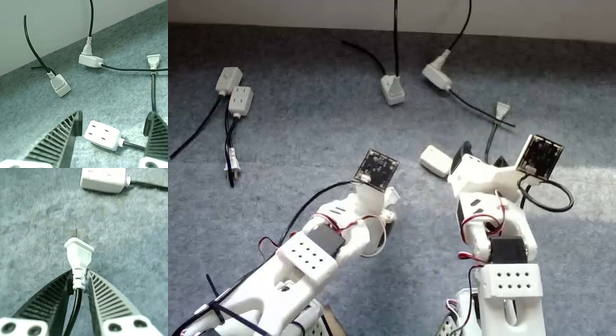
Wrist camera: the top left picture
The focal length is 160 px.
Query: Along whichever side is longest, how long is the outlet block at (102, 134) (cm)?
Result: 5.0 cm
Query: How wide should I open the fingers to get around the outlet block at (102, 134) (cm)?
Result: 3.1 cm
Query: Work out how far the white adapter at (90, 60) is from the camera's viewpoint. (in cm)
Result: 31.6 cm
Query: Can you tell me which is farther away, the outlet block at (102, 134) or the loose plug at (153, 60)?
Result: the loose plug
